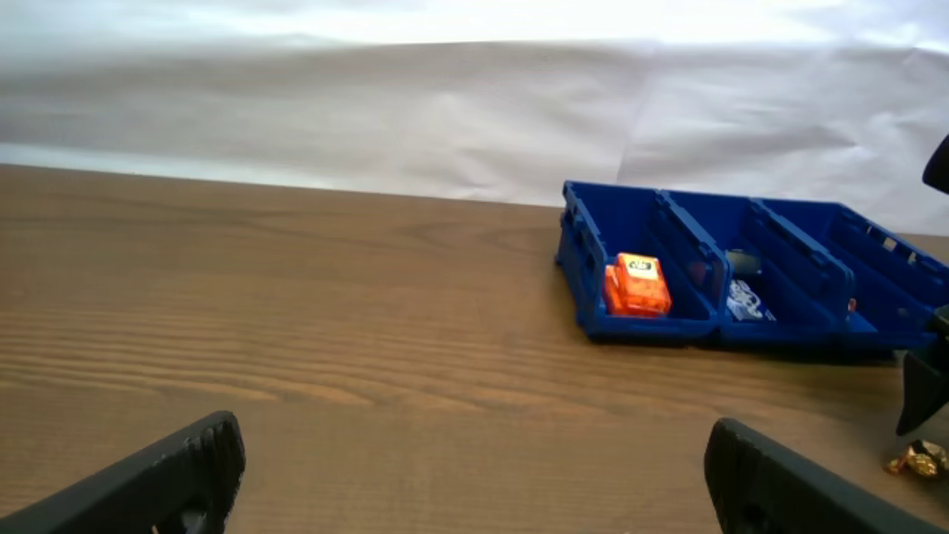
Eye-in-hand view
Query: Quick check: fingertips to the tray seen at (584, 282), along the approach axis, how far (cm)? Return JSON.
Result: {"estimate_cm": 28.8}
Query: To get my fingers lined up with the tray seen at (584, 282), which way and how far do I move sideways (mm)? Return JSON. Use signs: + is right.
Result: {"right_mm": 82}
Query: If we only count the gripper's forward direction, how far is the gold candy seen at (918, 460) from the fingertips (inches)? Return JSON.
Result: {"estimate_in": 6.6}
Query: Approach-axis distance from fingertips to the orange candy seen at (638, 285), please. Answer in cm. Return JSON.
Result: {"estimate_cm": 28.3}
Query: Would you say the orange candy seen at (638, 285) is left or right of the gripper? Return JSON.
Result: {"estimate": "right"}
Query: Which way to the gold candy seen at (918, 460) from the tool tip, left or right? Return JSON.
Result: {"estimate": "right"}
